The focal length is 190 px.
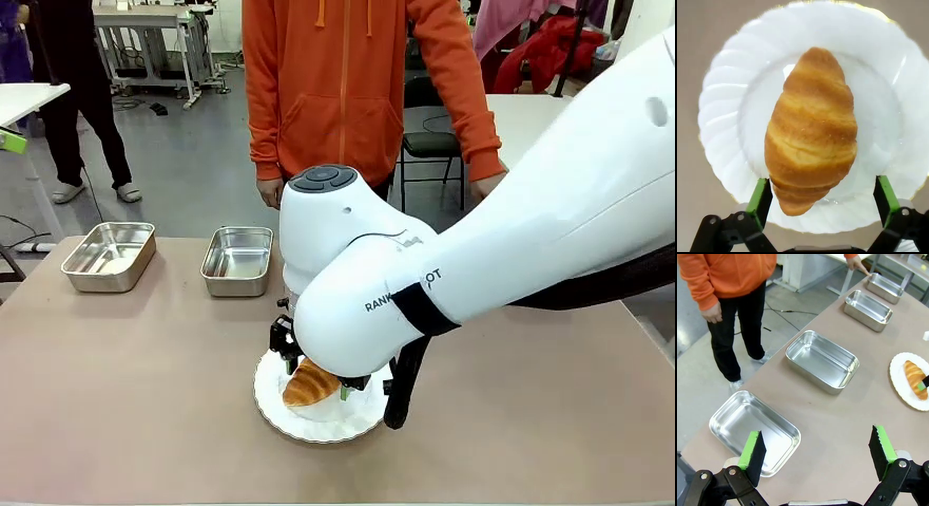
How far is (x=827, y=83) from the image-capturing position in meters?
0.116

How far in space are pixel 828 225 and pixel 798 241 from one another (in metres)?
0.068

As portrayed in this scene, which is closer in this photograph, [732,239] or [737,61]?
[732,239]

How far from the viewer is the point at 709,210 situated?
222 mm

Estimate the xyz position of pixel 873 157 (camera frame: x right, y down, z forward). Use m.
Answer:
(0.062, 0.028, 0.159)

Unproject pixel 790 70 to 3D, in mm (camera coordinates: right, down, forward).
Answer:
(-10, -42, 141)

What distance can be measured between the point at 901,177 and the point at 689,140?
8.80 inches

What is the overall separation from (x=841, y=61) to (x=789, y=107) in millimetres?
53

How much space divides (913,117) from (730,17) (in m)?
0.178

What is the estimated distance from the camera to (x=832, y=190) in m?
0.175

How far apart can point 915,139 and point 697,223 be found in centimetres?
31.5

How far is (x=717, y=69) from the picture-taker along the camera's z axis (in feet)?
0.464

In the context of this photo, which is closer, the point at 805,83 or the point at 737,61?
the point at 805,83

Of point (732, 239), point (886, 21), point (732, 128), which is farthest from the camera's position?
point (732, 128)

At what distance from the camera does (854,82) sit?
138 mm

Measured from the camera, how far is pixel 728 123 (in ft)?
0.526

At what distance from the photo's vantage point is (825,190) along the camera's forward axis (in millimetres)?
143

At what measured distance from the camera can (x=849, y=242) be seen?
21.5cm

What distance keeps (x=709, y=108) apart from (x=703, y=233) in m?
0.108

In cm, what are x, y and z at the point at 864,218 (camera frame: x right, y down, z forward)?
(6.5, 9.9, 17.8)

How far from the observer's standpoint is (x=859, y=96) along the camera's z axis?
142mm

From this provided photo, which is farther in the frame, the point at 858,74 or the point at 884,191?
the point at 858,74

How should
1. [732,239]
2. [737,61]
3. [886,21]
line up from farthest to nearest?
[737,61] > [886,21] > [732,239]
